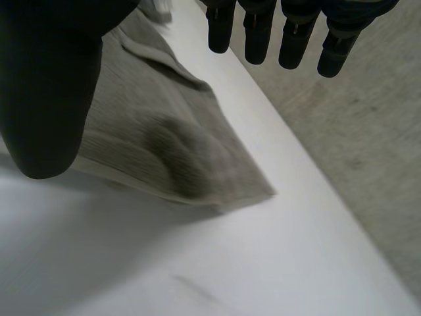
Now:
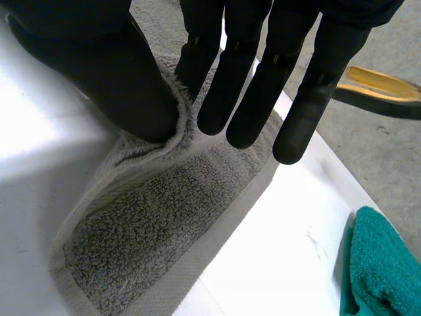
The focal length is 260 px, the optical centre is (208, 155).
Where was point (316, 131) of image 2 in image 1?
[363, 231]
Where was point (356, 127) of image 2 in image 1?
[410, 234]
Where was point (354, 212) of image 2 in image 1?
out of view
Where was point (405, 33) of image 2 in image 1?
out of view
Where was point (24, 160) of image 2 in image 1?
out of view
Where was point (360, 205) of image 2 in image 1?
out of view
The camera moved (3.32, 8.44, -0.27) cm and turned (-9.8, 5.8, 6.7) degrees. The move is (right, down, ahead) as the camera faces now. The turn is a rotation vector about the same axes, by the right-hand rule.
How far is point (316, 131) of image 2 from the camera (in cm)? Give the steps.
Same point in image 1: (363, 231)
Lens distortion: small
Without the rotation = (363, 231) rotated by (9.8, -5.8, -6.7) degrees = (330, 167)
Shift in y = 167 − 131 = 36 px
Pixels from centre = 167 − 155 = 12 px
Depth = (focal length × move down − pixels from centre × move ahead) ÷ shift = (260 × 8.44 − 12 × (-0.27)) ÷ 36 = (2194.4 − (-3.24)) ÷ 36 = 2197.64 ÷ 36 = 61.0 cm
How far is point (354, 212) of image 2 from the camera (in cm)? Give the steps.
Same point in image 1: out of view, so can't triangulate
Depth by eye ≈ 44.0 cm
